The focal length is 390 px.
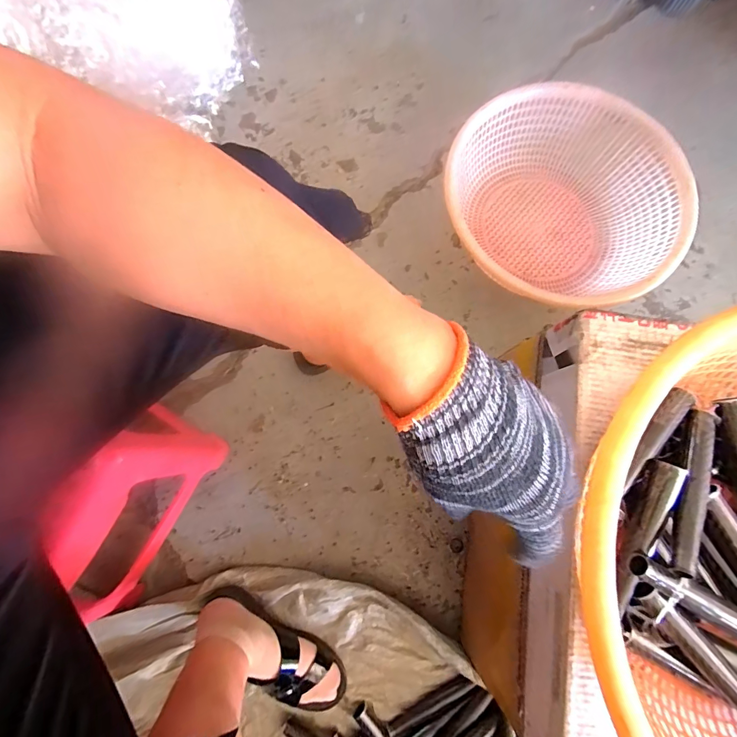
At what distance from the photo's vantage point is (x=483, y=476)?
0.174 meters

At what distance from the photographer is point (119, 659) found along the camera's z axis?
0.553 meters

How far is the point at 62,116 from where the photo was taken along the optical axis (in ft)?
0.498

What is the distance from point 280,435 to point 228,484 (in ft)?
0.381

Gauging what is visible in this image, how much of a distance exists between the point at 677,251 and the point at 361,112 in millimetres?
636

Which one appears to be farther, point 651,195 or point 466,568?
point 651,195

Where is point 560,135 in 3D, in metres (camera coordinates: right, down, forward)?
(0.362, -0.439, 0.727)

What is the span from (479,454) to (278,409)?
0.544 meters

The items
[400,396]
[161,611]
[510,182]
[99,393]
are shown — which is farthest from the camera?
[510,182]

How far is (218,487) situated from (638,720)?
589 mm

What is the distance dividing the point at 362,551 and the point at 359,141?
0.770 m

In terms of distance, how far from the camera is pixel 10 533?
31.5 centimetres

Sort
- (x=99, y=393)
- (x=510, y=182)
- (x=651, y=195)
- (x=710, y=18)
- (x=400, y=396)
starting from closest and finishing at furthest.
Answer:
(x=400, y=396)
(x=99, y=393)
(x=651, y=195)
(x=510, y=182)
(x=710, y=18)

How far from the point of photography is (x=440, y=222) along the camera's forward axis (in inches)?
29.50

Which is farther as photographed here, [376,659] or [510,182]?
[510,182]

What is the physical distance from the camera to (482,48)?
2.736 ft

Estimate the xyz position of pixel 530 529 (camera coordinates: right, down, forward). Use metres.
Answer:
(0.081, 0.081, 0.195)

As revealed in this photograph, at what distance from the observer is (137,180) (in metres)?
0.158

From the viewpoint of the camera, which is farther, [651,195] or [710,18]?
[710,18]

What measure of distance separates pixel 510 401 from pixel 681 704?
37.7 centimetres

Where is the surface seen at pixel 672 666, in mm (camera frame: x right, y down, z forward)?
(256, 250, 324)

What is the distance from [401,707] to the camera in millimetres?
584

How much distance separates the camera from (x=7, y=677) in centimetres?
27.9
